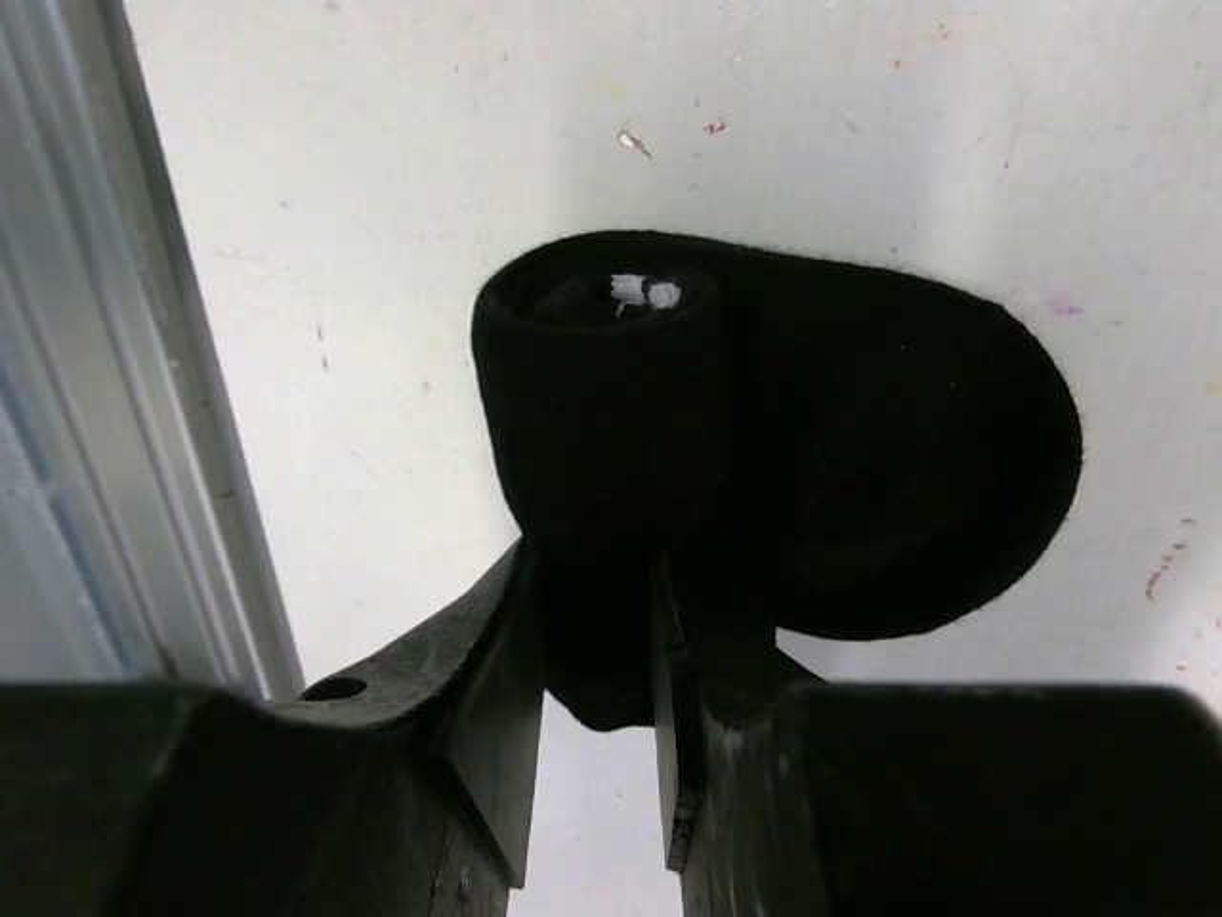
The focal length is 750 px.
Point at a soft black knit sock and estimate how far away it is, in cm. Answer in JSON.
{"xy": [854, 425], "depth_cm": 13.2}
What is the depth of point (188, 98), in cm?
15.6
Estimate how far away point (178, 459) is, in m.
0.212
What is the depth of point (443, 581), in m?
0.203
